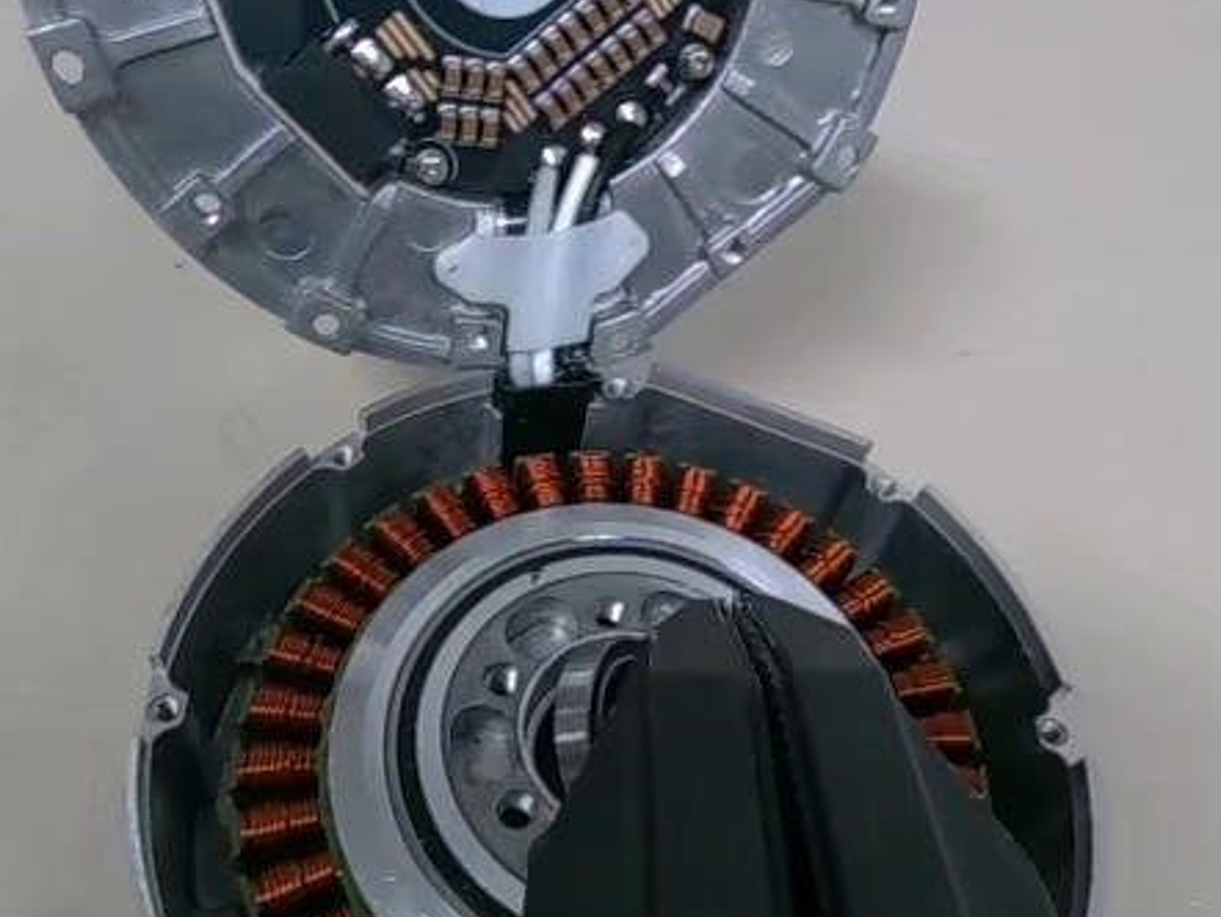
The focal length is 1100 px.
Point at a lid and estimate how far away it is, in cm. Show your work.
Location: (470, 103)
Opposite edges: (75, 116), (874, 116)
Apparent size = 874 − 75 = 799 px
Real size ≈ 8.5 cm
Distance from the camera = focal length × real size ÷ apparent size = 1100 × 8.5 ÷ 799 = 11.7 cm
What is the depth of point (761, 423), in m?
0.129
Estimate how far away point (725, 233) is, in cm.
12.9
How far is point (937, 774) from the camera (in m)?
0.070
